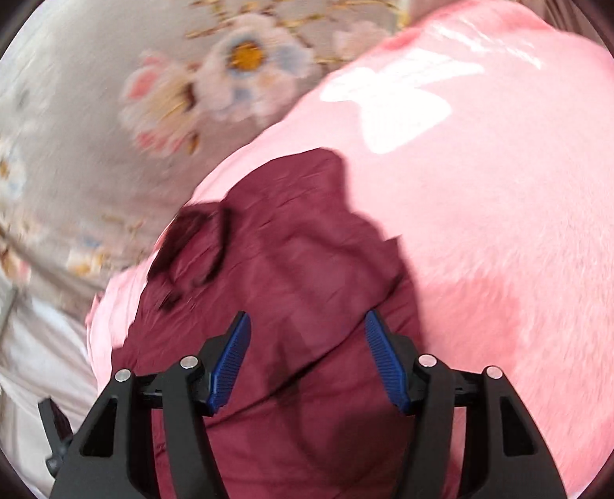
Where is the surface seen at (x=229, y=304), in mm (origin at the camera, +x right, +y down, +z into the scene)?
(-80, 56, 235)

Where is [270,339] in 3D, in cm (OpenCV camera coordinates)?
(-2.7, 6.8, 17.3)

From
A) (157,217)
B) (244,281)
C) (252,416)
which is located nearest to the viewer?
(252,416)

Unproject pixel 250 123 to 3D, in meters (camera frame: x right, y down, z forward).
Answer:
(-0.113, -0.252, 0.428)

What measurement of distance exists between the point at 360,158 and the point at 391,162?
0.04 meters

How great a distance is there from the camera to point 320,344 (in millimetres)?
146

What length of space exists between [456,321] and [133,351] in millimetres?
526

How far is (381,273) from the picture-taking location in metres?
0.14

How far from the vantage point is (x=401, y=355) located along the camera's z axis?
7.7cm

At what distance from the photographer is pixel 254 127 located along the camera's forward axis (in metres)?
0.44

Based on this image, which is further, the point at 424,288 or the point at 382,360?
the point at 424,288

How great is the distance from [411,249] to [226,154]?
1.437 feet

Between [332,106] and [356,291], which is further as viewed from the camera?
[332,106]

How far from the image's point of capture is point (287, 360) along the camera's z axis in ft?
0.51

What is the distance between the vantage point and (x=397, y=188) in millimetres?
191

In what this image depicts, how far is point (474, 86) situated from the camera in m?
0.18

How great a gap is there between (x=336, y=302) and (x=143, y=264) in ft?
2.12

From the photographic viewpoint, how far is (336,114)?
31.3 centimetres

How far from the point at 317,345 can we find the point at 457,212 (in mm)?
133

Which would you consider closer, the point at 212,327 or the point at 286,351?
the point at 286,351

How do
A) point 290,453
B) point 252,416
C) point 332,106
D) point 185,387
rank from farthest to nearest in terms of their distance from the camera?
point 332,106
point 252,416
point 290,453
point 185,387

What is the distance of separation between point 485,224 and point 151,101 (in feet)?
1.59

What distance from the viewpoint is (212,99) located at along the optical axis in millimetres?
352
